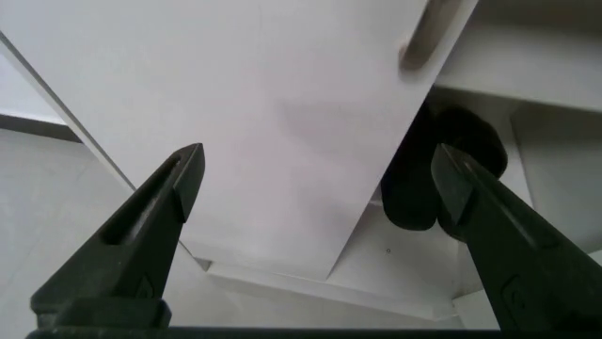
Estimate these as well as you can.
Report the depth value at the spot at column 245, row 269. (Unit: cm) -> 58.8 centimetres
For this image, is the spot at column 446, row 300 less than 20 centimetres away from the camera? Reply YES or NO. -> NO
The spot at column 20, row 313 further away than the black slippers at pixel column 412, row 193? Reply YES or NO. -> YES
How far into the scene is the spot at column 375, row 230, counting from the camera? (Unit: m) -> 0.556 metres
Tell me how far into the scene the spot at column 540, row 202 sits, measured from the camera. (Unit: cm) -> 38.4 centimetres
